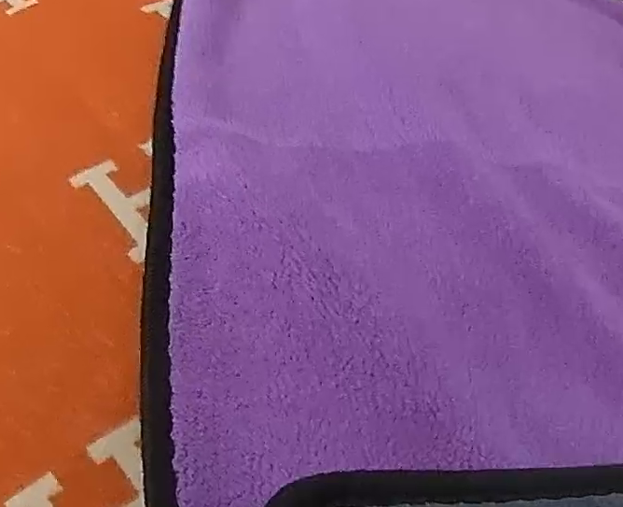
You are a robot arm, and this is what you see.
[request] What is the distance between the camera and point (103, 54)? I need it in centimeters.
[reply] 22.9 cm.
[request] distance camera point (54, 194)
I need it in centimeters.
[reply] 18.4 cm.
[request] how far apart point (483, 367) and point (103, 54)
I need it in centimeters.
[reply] 19.5 cm.
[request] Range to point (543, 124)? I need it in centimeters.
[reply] 23.5 cm.
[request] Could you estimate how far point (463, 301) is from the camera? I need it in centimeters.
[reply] 17.7 cm.
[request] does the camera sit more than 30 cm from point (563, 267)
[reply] No.
